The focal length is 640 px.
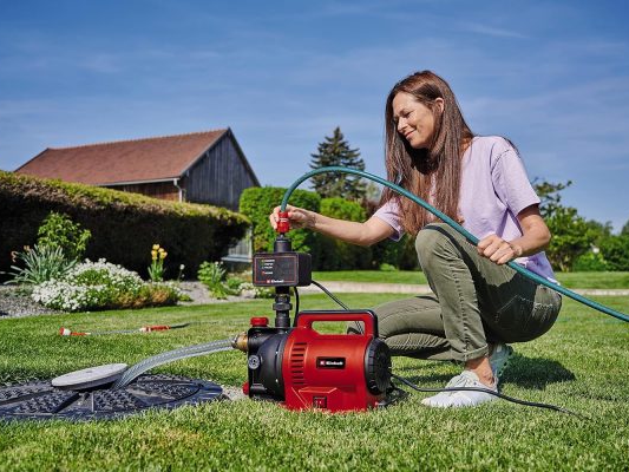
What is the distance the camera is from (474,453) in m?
1.95

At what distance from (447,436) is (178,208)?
1194 cm

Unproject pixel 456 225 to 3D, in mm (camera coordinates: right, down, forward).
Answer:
(544, -39, 2460)

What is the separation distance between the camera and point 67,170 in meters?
28.4

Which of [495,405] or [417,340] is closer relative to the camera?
[495,405]

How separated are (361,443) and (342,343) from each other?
1.52 feet

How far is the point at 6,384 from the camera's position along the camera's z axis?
10.9 ft

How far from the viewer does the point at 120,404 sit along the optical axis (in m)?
2.69

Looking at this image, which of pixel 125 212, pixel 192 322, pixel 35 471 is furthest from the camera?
pixel 125 212

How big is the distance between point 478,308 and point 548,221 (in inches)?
876

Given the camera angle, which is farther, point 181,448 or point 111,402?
point 111,402

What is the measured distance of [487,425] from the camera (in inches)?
91.0

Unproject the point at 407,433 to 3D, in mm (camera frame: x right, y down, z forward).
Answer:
(320, 678, 2196)

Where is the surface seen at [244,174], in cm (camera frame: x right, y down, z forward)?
(-331, -295, 3052)

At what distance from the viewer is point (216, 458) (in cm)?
192

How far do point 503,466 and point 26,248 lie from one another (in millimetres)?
8617

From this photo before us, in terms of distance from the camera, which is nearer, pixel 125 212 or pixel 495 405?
pixel 495 405

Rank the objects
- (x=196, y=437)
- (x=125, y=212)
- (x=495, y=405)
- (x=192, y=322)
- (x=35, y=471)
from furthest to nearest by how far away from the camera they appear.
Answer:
(x=125, y=212) > (x=192, y=322) > (x=495, y=405) > (x=196, y=437) > (x=35, y=471)

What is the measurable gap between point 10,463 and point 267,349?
1013 millimetres

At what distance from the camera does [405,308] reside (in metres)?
3.20

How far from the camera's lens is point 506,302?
285cm

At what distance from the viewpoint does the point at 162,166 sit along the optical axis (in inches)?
1027

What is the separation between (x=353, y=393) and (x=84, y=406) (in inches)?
44.6
